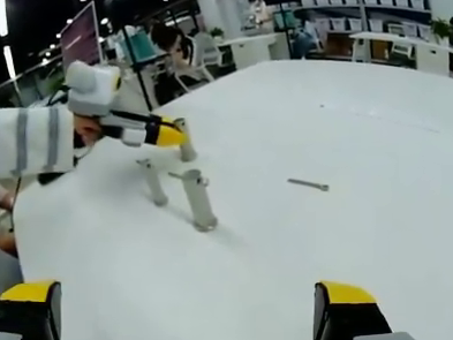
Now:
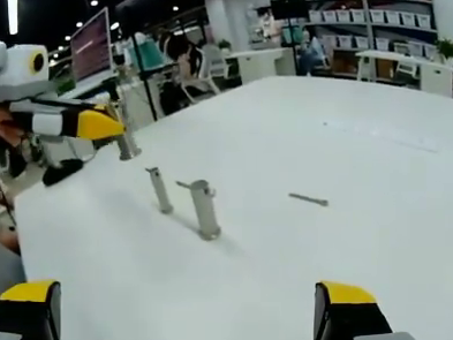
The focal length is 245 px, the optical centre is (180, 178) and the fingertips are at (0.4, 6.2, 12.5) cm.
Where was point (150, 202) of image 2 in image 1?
[144, 195]
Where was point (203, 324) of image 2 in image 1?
[202, 320]
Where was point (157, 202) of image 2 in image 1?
[150, 194]
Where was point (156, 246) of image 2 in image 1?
[151, 240]
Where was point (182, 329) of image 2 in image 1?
[182, 326]
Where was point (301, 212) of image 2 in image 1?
[300, 198]
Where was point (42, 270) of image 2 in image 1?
[40, 271]
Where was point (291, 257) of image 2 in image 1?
[290, 246]
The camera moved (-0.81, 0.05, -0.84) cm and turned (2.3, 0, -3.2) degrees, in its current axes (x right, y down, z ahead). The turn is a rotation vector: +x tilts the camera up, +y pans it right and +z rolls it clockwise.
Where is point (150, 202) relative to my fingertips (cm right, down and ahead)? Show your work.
In image 1: (144, 195)
Lens distortion: small
Corrected for the turn = (144, 195) rotated by (-2.3, 0, 3.2) degrees = (143, 203)
Parallax in x = 143 - 150 = -7 px, too small to triangulate
Depth by eye ≈ 35.5 cm
Right of the camera = (x - centre x) × depth / focal length = (150 - 180) × 35.5 / 245 = -4.3 cm
Down from the camera = (y - centre y) × depth / focal length = (202 - 178) × 35.5 / 245 = 3.5 cm
Offset = (right, down, depth) - fingertips = (-4.3, 3.5, 35.5) - (0.4, 6.2, 12.5) = (-4.7, -2.7, 23.0) cm
Between the fingers? no
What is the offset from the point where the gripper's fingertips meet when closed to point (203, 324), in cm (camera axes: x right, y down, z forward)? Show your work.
In image 1: (202, 320)
Lens distortion: too large to triangulate
Depth by eye ≈ 17.3 cm
Right of the camera ≈ 1.9 cm
Down from the camera ≈ 11.9 cm
Offset = (right, down, depth) - fingertips = (1.9, 11.9, 17.3) - (0.4, 6.2, 12.5) = (1.5, 5.7, 4.8) cm
Between the fingers? no
